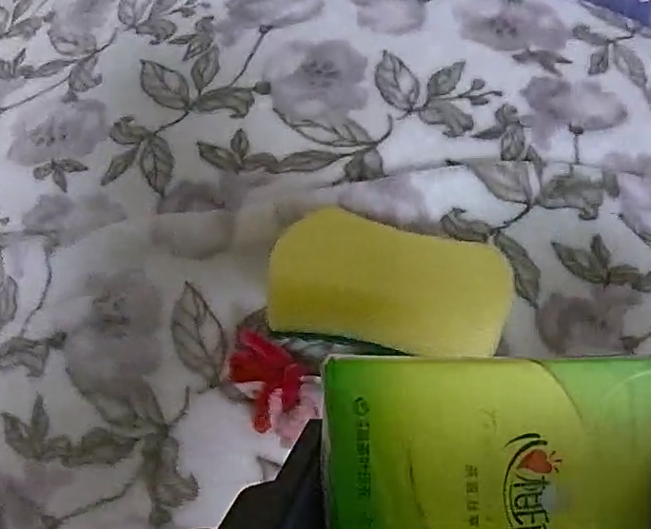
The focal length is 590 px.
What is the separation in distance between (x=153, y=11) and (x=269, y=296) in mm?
269

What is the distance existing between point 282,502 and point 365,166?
23.9 centimetres

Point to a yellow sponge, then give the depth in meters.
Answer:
(388, 293), 0.220 meters

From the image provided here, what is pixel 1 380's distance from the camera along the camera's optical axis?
0.271 meters

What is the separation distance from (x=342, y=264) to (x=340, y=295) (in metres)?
0.015

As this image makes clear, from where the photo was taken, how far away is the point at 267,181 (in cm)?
30.9

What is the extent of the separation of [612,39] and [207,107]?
0.271 metres

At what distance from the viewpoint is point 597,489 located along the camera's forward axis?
9.0 cm

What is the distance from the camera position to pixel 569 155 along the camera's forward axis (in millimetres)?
303

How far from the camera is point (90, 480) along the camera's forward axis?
0.247 metres

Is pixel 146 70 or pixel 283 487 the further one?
pixel 146 70

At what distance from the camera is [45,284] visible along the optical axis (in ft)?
0.953

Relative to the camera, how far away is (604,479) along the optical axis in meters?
0.090

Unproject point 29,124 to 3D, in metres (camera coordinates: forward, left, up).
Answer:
(0.344, 0.200, 0.089)

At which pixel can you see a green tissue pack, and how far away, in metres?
(492, 472), 0.091 metres

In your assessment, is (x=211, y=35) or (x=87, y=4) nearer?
(x=211, y=35)

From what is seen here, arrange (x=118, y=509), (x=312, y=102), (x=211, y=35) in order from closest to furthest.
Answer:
1. (x=118, y=509)
2. (x=312, y=102)
3. (x=211, y=35)

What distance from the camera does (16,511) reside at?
0.794 ft

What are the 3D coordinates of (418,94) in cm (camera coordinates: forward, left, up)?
(33.0, -5.1, 10.0)
